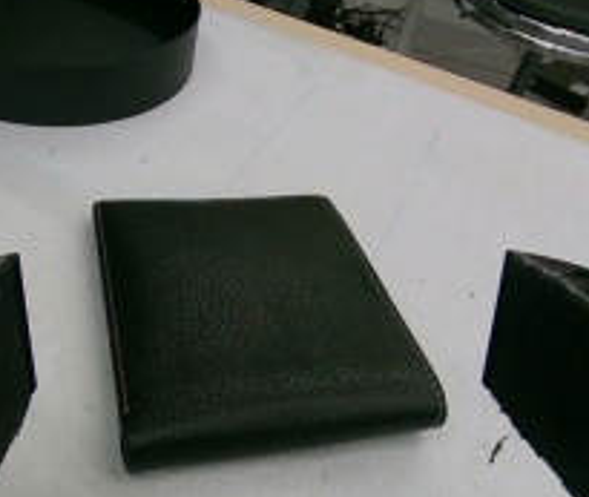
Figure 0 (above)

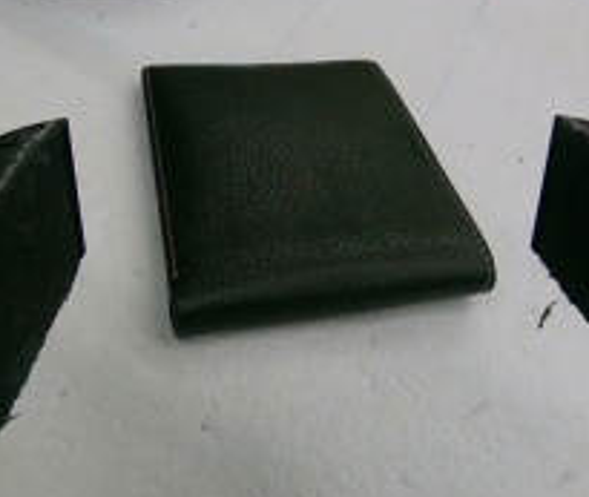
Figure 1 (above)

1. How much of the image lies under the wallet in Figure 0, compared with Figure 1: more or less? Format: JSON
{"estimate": "less"}
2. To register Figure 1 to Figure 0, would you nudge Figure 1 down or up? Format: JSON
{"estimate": "down"}
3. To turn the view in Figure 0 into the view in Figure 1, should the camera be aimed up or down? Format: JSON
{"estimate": "down"}
